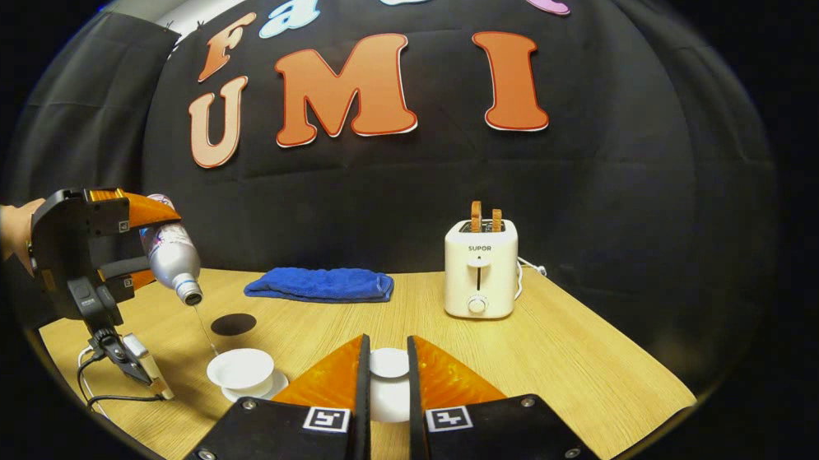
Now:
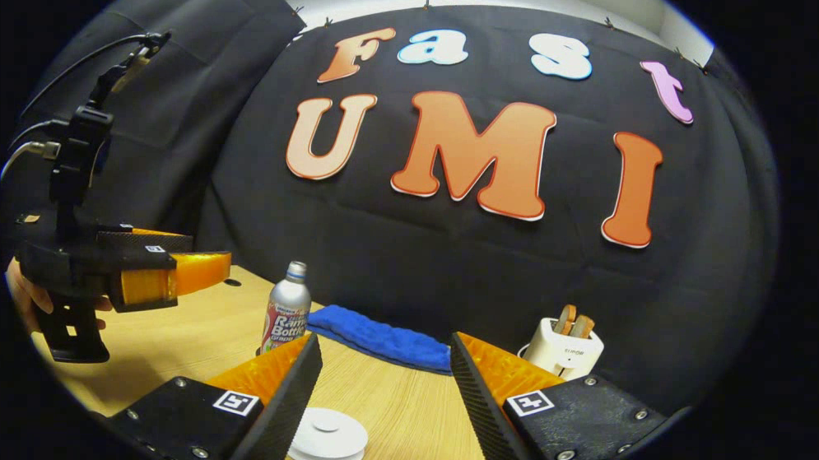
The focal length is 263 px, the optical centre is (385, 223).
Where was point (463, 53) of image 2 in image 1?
[315, 12]
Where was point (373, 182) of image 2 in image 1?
[264, 148]
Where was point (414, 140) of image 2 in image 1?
[285, 99]
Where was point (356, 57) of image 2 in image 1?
[226, 47]
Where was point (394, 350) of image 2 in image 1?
[326, 289]
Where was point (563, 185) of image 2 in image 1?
[430, 92]
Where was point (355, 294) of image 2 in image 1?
[288, 251]
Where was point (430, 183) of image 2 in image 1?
[308, 130]
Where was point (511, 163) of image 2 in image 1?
[373, 88]
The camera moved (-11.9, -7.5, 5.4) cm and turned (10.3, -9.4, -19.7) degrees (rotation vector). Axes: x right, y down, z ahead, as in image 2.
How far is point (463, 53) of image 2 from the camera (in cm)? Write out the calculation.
In image 1: (315, 12)
Lens distortion: too large to triangulate
Depth by eye ~ 66.9 cm
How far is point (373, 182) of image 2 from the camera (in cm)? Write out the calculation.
In image 1: (264, 148)
Lens distortion: too large to triangulate
Depth by eye ~ 69.4 cm
